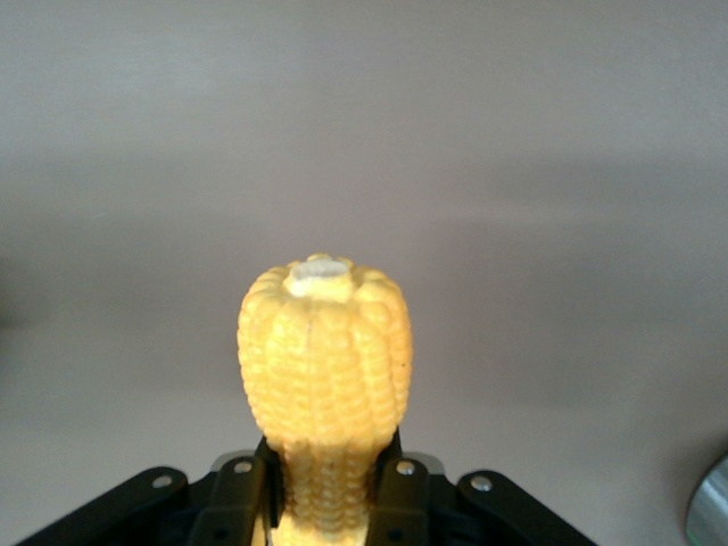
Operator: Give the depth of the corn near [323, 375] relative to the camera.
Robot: 10.6cm
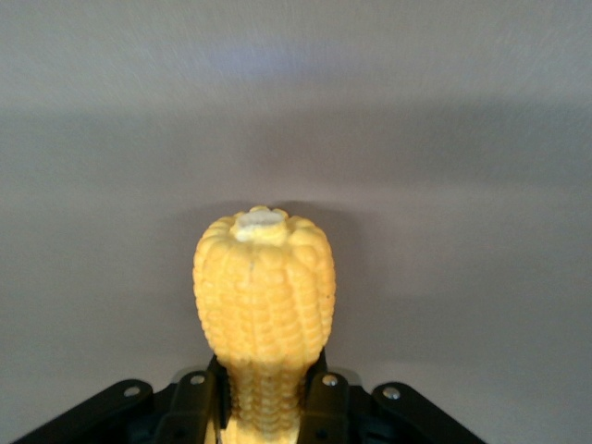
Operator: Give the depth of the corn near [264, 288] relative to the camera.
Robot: 10.4cm
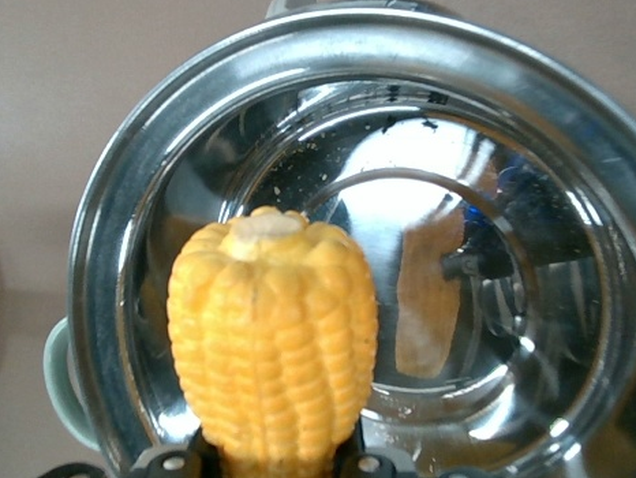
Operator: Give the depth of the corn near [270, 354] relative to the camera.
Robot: 10.6cm
